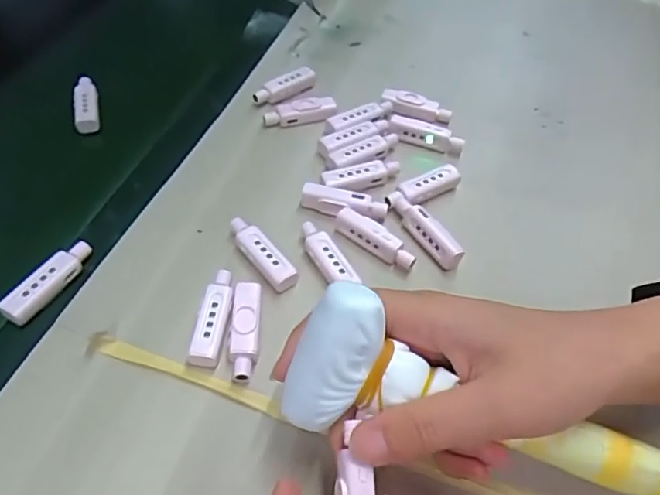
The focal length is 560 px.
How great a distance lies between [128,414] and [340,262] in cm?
14.1

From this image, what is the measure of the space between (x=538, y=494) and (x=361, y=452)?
0.105 meters

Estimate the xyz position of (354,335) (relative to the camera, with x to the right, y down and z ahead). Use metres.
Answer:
(0.010, 0.034, 0.219)

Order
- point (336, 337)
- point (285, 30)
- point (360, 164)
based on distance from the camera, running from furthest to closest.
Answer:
1. point (285, 30)
2. point (360, 164)
3. point (336, 337)

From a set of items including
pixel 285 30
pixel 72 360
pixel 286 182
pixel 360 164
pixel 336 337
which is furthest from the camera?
pixel 285 30

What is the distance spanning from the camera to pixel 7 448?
26.3 cm

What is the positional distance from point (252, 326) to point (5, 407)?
12.5cm

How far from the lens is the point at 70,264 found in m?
0.321

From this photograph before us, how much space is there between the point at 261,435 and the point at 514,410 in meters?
0.129

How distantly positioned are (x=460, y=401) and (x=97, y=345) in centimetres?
19.2

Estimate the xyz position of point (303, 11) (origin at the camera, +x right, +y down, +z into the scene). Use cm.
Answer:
(-2.4, -21.4, 50.9)

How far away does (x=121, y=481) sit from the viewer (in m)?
0.269

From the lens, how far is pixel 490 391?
0.213 meters

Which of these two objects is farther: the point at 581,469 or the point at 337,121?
the point at 337,121

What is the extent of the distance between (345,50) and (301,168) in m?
0.137

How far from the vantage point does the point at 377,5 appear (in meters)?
0.549

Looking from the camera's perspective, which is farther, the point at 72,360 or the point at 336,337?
the point at 72,360

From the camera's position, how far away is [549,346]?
0.226 m

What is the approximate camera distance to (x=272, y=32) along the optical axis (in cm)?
50.4

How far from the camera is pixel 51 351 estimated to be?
0.951 ft

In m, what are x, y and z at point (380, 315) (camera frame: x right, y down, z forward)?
(0.020, 0.027, 0.223)

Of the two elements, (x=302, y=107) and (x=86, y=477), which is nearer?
(x=86, y=477)

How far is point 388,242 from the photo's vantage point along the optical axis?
1.125ft
